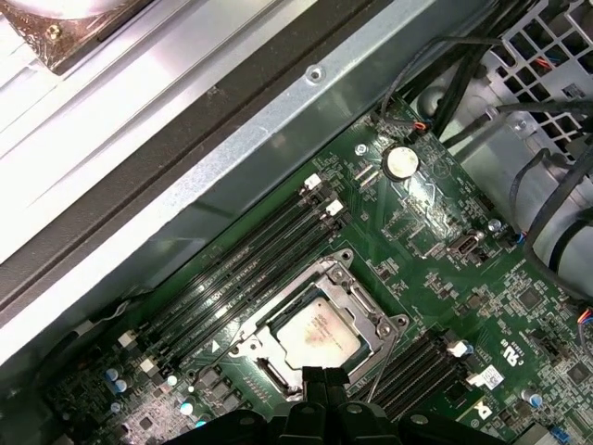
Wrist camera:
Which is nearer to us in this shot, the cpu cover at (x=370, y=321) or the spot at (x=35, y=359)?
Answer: spot at (x=35, y=359)
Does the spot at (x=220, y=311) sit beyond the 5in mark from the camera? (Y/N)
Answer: Y
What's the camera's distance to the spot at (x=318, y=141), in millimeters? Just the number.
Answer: 217
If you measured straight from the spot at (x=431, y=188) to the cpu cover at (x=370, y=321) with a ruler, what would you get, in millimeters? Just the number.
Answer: 95
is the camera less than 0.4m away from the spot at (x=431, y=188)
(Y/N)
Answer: Y
